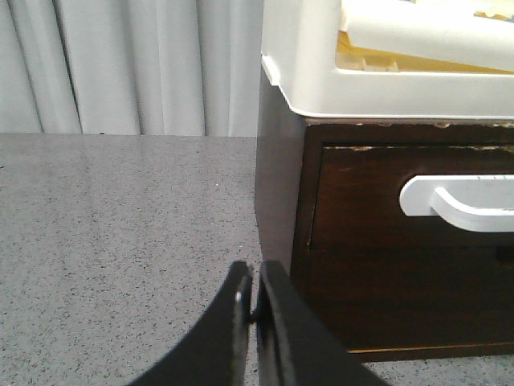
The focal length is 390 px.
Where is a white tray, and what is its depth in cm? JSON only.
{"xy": [321, 72], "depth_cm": 22.9}
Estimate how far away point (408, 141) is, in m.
0.245
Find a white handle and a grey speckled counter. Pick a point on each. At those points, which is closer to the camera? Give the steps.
White handle: pixel (458, 205), depth ≈ 24.2 cm
Grey speckled counter: pixel (121, 242), depth ≈ 46.2 cm
Comparison: 24.2 < 46.2
Closer: white handle
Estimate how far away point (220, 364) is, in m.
0.066
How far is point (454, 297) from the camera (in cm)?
31.0
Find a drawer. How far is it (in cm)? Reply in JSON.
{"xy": [377, 257], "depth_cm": 28.4}
